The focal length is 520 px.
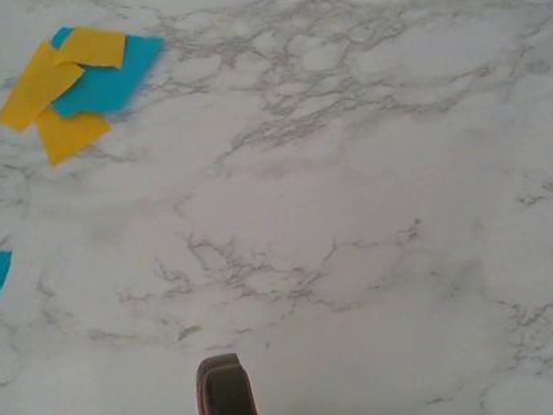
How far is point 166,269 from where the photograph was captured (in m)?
0.33

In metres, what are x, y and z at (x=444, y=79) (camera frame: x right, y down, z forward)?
(0.119, -0.090, 0.378)

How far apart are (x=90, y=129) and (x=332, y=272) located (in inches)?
8.22

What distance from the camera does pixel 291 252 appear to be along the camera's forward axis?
325mm

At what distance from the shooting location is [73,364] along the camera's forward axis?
302mm

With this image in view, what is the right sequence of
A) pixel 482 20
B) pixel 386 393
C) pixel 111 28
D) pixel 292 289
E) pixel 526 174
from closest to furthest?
1. pixel 386 393
2. pixel 292 289
3. pixel 526 174
4. pixel 482 20
5. pixel 111 28

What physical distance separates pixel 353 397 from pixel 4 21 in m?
0.42

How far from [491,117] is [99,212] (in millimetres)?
274

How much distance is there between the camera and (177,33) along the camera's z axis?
1.390 feet

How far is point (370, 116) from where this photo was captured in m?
0.37

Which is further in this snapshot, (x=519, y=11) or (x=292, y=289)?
(x=519, y=11)

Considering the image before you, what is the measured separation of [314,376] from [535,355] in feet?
0.40

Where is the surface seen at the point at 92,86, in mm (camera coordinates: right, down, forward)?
(-141, -92, 403)

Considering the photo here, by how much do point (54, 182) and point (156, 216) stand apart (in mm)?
83

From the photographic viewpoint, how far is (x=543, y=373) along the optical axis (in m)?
0.28

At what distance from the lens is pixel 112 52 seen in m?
0.42

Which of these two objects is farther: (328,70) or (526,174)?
(328,70)

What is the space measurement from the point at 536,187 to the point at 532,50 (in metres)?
0.11

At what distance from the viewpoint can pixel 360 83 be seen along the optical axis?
1.259 ft

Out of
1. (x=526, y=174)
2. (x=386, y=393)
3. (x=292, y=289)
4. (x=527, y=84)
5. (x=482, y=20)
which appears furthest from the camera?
(x=482, y=20)

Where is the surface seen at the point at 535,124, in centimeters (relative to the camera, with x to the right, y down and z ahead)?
(17.3, -5.5, 35.4)

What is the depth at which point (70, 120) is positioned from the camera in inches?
15.38

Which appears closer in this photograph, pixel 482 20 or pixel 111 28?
pixel 482 20
